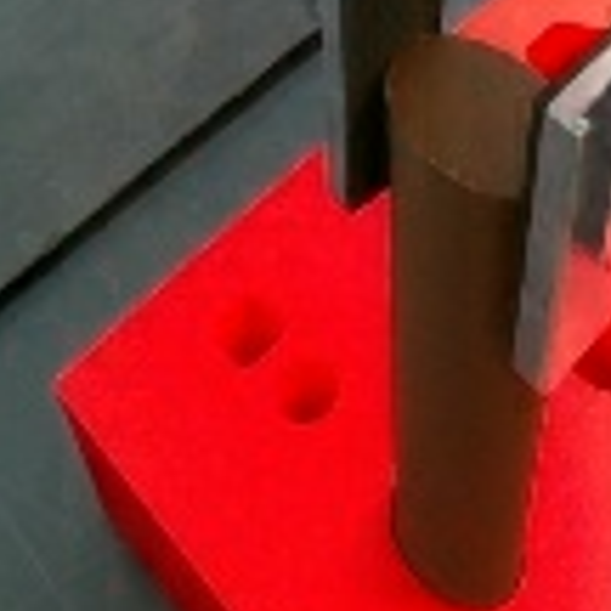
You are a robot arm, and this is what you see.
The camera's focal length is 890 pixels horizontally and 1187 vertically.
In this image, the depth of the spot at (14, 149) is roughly 36 cm.
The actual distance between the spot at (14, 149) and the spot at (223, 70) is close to 9 cm.
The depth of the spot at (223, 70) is 40 cm.
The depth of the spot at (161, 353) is 26 cm.
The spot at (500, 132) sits 14 cm from the camera.
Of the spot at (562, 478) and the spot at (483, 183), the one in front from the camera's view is the spot at (483, 183).
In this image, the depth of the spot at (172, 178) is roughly 39 cm.
